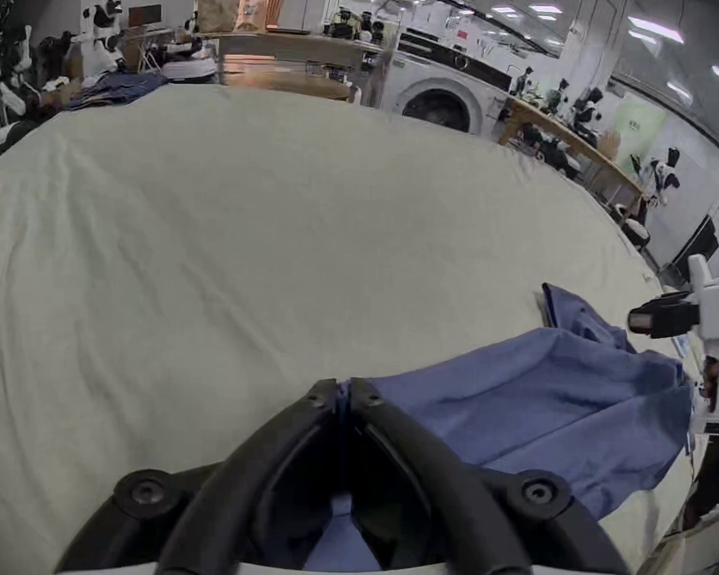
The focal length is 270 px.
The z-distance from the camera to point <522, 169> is 67.2cm.
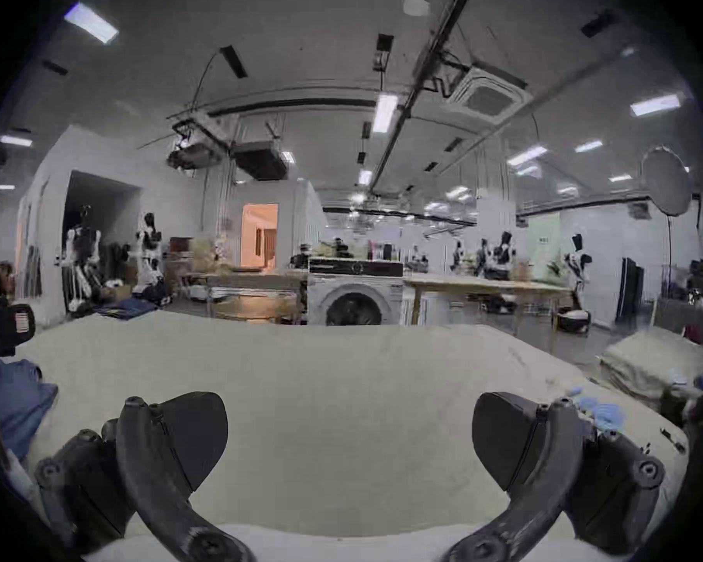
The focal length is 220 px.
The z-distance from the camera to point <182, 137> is 354.4cm.
